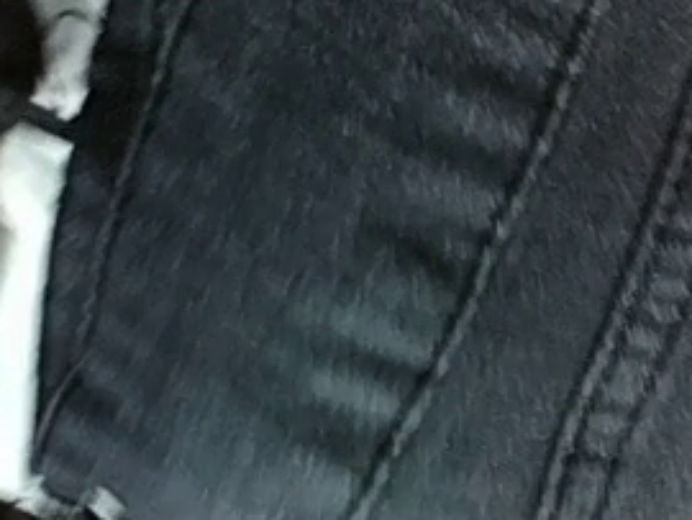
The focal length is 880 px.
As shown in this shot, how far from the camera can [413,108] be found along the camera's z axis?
0.376ft

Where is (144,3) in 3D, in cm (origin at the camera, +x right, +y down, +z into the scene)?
(-2.9, -3.7, 12.1)

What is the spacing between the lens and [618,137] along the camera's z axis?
114mm

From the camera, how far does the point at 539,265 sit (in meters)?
0.119

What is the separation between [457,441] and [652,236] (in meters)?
0.041

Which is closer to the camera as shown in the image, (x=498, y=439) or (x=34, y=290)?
(x=498, y=439)

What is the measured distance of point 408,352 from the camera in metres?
0.123

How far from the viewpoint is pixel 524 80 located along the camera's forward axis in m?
0.113

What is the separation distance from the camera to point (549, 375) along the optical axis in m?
0.123

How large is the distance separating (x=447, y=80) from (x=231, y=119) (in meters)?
0.029

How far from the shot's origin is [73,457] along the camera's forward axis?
5.57 inches

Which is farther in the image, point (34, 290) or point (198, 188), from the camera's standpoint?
point (34, 290)

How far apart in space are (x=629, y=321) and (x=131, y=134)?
76 mm

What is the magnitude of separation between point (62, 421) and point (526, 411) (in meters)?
0.075

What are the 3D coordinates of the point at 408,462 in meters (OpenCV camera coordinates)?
(0.009, 0.030, 0.128)

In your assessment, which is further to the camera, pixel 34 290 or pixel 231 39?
pixel 34 290

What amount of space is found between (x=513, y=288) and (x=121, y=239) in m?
0.057

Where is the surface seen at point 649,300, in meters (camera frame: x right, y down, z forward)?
(0.043, 0.005, 0.119)

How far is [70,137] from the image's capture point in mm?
129

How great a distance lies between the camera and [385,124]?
11.5 cm

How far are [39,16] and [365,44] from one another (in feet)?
0.174
